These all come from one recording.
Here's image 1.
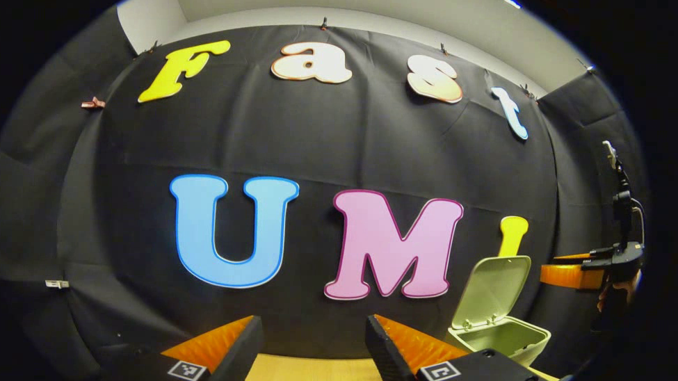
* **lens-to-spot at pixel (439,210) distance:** 21.7 in
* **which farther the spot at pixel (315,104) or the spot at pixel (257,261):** The spot at pixel (315,104)
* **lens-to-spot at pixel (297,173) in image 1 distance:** 19.7 in
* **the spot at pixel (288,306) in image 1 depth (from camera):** 18.9 in
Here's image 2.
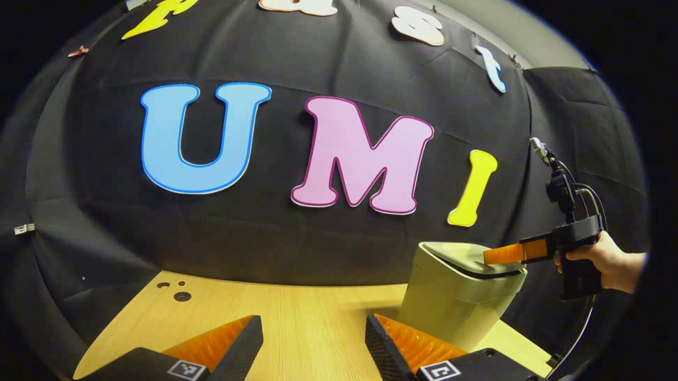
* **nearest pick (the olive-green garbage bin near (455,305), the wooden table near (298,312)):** The olive-green garbage bin
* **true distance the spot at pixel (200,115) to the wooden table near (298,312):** 23.8 in
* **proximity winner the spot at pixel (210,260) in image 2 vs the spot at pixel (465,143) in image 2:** The spot at pixel (210,260) in image 2
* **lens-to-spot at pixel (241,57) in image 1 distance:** 22.7 in
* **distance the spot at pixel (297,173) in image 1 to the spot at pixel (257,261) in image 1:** 9.8 in
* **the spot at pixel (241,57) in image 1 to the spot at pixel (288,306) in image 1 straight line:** 34.7 in
